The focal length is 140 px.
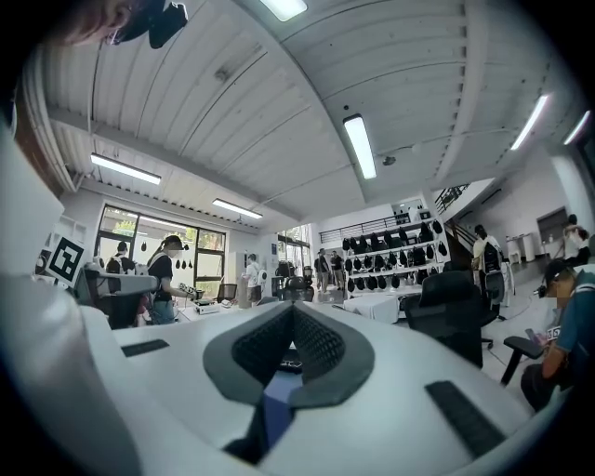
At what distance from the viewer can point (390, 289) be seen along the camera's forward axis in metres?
2.308

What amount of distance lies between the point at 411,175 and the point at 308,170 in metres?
2.286

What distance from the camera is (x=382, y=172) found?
7.859ft

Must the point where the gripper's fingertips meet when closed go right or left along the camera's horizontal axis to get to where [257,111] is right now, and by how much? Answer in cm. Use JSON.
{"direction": "left", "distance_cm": 44.1}

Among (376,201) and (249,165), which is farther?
(376,201)

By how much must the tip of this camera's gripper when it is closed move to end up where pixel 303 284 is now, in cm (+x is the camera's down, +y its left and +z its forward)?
(62.5, -9.7, 170.8)

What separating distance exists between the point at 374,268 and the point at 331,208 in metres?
1.946

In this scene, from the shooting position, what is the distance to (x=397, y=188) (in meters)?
2.927

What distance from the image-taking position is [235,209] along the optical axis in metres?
2.736

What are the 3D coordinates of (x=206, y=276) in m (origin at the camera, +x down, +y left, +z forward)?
(1.283, 2.724, 3.746)

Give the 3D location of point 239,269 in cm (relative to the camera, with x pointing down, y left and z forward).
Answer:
(99.2, 163.3, 377.7)

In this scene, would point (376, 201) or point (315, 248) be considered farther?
point (315, 248)

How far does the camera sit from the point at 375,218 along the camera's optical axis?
7.116m

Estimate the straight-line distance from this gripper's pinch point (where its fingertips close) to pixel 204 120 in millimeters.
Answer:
2095

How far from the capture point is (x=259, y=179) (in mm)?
2494

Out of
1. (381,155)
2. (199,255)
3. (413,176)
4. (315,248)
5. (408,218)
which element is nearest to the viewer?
(381,155)

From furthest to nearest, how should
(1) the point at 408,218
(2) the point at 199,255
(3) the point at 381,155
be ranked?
1. (1) the point at 408,218
2. (2) the point at 199,255
3. (3) the point at 381,155

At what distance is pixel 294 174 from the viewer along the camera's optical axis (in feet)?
7.957

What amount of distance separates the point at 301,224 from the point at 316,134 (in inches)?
111.26

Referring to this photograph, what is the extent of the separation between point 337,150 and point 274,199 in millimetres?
1822

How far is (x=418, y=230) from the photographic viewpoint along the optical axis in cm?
242.1

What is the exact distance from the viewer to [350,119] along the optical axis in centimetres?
109.1

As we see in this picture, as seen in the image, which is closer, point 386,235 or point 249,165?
point 249,165

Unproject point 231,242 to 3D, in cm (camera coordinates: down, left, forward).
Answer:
(25.0, 209.2, 422.9)

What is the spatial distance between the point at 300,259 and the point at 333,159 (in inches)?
183.32

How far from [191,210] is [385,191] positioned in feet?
16.701

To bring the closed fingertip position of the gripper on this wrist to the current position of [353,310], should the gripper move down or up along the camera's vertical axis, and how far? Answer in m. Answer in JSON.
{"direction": "down", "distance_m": 1.127}
